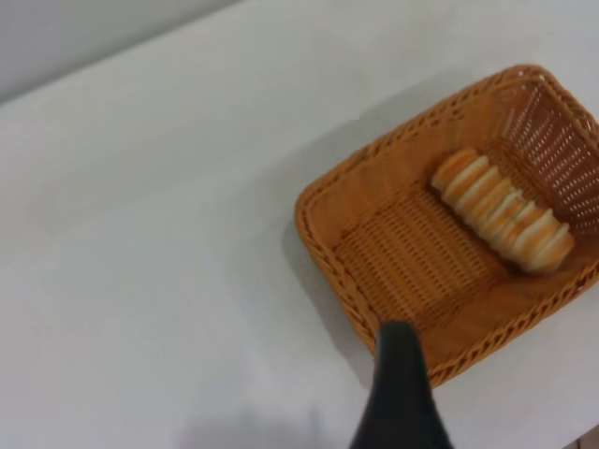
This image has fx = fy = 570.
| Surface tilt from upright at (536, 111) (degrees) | 13 |
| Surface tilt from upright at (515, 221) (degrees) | 73 |
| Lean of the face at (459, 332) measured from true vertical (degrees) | 21 |
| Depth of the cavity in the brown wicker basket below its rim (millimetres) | 83 |
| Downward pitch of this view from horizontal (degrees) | 71 |
